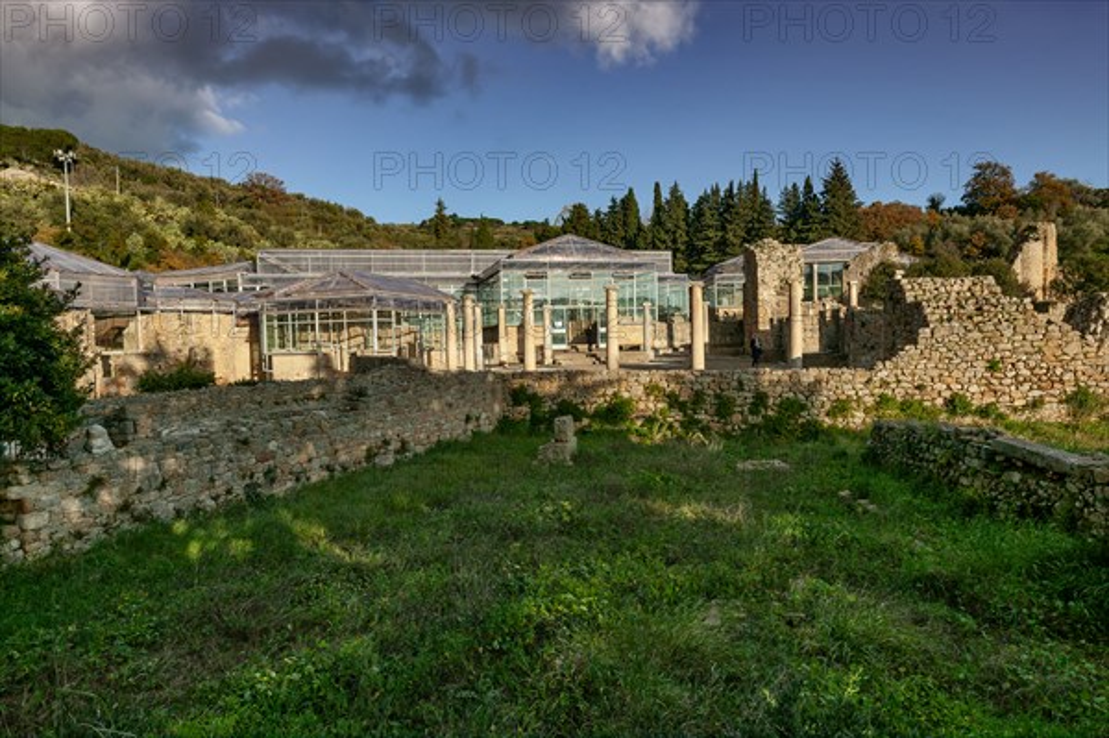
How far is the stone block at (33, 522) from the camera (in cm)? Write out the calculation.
Edges: (17, 523), (48, 518)
Physical size ≈ 33.0 cm
Apparent size = √((48 − 17)² + (523 − 518)²) = 31 px
Focal length ≈ 610 px
Distance from the camera = focal length × physical size ÷ apparent size = 610 × 33.0 ÷ 31 = 649.4 cm
